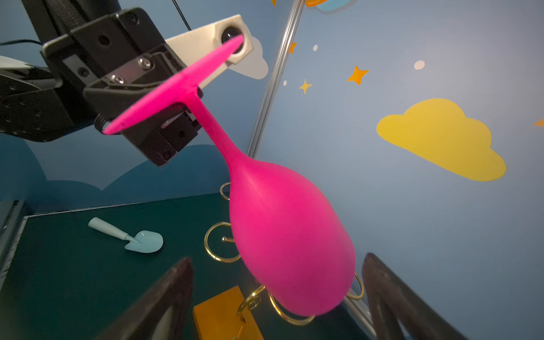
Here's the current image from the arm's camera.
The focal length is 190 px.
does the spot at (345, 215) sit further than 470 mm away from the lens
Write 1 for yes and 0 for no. 1
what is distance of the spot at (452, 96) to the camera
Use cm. 43.8 cm
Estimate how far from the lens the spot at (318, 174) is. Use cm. 69.1 cm
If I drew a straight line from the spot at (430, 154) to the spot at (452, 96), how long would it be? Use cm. 13.1 cm
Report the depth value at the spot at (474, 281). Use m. 0.404 m
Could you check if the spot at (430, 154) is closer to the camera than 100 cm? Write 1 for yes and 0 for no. 1
